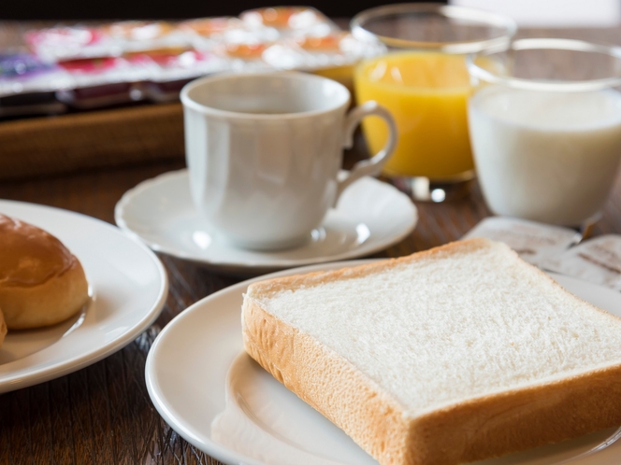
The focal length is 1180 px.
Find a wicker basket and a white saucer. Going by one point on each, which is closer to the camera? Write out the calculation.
Wicker basket: at (21, 140), depth ≈ 63.8 cm
White saucer: at (204, 246), depth ≈ 57.9 cm
Compare the depths: 57.9 < 63.8
Answer: white saucer
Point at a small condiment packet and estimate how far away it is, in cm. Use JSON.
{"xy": [527, 237], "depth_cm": 57.1}
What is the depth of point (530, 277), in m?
0.490
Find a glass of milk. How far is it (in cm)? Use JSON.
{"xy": [550, 126], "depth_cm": 58.6}
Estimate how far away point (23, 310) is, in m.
0.478
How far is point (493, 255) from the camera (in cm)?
51.1
